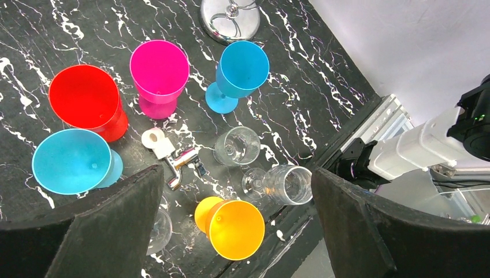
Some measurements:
Is it true that advancing the gripper 20 inches would make its fingertips overshoot the pink cup at x=159, y=63? yes
Which way do you shift the gripper sideways to widen the gap between it and the red cup at x=84, y=98? right
which direction does the blue cup at x=242, y=70 need to be dragged to reach the pink cup at x=159, y=63, right or left? left
Does pushing the gripper 7 inches ahead make its fingertips overshoot the blue cup at x=242, y=70? no
